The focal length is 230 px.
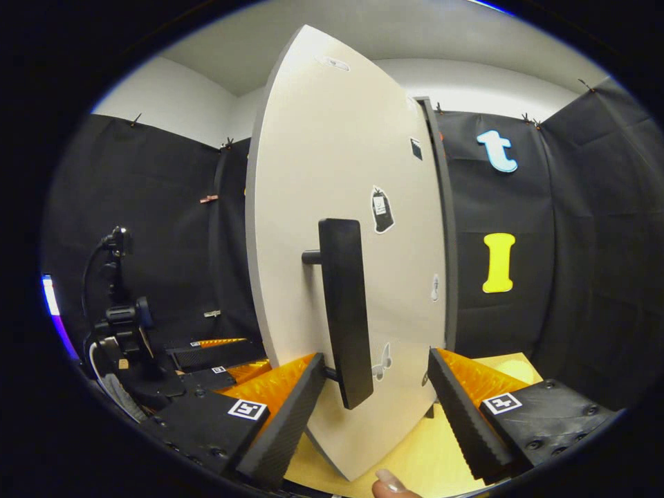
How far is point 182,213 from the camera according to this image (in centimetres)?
99.5

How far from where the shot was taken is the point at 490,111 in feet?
2.54

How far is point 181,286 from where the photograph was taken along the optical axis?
0.96 metres

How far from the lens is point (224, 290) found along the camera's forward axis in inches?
43.17

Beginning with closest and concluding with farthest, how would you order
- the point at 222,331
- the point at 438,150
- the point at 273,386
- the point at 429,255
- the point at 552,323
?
the point at 273,386 → the point at 429,255 → the point at 438,150 → the point at 552,323 → the point at 222,331

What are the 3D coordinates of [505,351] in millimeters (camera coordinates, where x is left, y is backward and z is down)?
(-892, -779, 628)

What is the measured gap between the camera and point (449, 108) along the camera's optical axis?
2.802 ft

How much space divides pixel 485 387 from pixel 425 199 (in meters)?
0.31

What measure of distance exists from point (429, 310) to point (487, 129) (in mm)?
1139

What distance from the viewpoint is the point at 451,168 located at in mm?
852

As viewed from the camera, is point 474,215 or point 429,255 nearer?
point 429,255

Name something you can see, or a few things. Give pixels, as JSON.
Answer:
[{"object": "stand", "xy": [118, 311]}, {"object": "door", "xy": [339, 159]}]

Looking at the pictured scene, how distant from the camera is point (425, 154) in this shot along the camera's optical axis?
344 millimetres

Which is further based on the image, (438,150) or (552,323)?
(552,323)

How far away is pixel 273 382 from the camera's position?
101 mm

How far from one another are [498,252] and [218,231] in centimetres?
143.6

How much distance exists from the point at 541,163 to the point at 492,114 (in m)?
0.41

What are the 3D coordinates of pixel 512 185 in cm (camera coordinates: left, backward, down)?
(-84.9, -76.0, -36.2)
